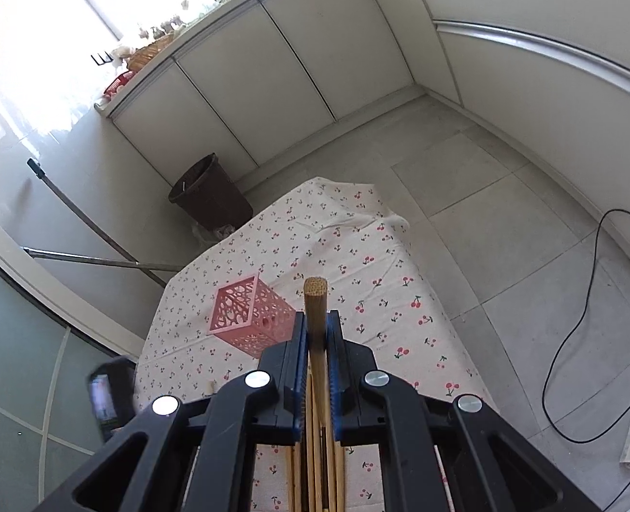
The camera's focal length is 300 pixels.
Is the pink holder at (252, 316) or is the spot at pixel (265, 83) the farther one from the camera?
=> the spot at pixel (265, 83)
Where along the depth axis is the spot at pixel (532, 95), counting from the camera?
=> 44.5 cm
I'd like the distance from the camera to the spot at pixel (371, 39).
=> 95.2 cm
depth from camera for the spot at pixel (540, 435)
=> 33.0 cm
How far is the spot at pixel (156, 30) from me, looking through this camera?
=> 114.4 cm
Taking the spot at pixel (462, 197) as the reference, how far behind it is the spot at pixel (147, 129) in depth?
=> 32.5 cm
